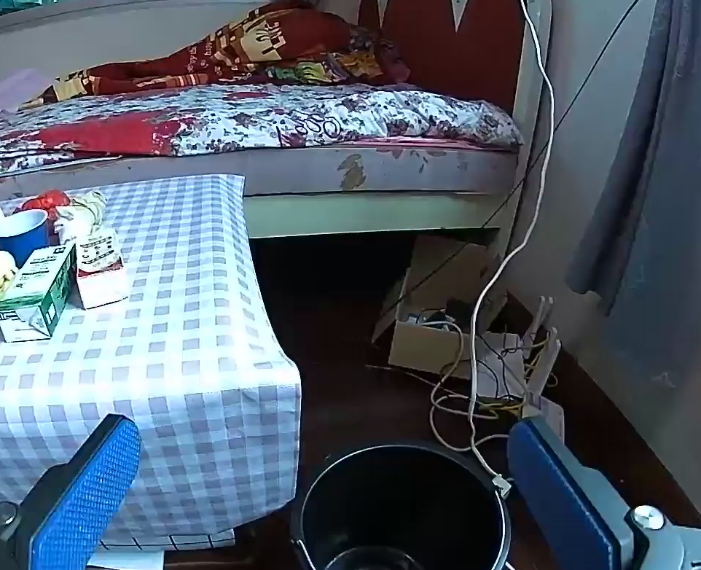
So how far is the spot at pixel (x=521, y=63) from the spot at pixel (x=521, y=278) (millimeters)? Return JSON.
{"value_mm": 560}
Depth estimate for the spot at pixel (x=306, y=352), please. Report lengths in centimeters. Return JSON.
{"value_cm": 103.6}
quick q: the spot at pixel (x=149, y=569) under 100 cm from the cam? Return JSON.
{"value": true}
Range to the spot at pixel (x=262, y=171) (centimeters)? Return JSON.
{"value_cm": 85.7}
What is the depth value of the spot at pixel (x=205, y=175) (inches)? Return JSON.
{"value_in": 29.5}
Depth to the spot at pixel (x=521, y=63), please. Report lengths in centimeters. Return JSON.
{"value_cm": 95.3}
